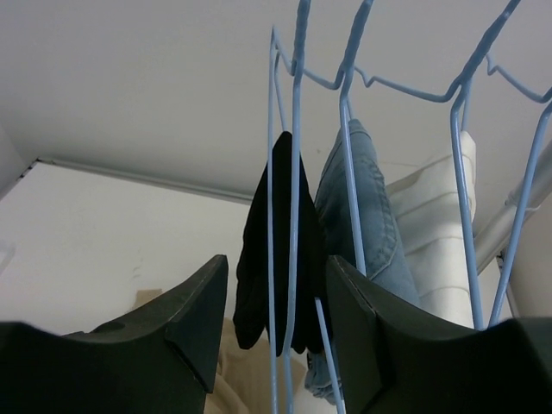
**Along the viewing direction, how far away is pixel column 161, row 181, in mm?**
Looks like 828 millimetres.

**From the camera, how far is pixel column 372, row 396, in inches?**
Around 3.0 inches.

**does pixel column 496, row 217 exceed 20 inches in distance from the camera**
no

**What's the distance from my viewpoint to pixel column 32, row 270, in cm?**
Close to 63.2 centimetres.

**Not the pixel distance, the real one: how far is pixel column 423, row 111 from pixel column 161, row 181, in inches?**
I'd say 23.7 inches.

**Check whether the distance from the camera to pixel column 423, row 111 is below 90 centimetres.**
yes

